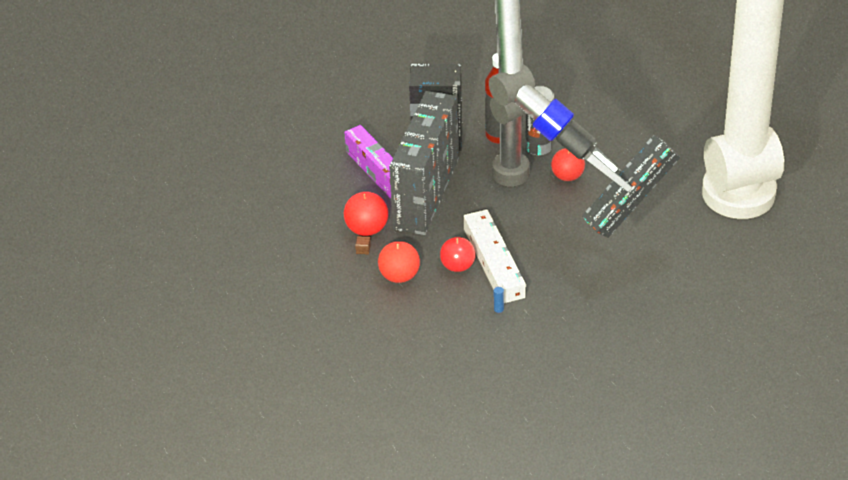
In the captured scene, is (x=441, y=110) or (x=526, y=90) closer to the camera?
(x=526, y=90)

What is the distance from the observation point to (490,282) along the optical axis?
9.029ft

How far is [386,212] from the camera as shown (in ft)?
9.274

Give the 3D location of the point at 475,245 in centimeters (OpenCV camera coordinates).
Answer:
(9.3, 1.0, 279.7)

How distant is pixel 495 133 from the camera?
3.011 meters

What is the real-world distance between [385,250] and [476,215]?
0.654 ft

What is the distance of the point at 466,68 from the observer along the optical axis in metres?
3.201

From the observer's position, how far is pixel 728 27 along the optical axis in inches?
128.83

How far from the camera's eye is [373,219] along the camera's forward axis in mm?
2804

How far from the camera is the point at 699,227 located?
2838 millimetres

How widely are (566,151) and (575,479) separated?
72.3 centimetres

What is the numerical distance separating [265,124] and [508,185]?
0.518 m

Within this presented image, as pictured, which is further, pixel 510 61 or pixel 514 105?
pixel 514 105

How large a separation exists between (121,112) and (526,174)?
2.758ft

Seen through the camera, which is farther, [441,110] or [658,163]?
[441,110]

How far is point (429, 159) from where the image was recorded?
2774 mm

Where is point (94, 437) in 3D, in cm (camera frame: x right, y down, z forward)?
(-53.7, 32.2, 253.1)
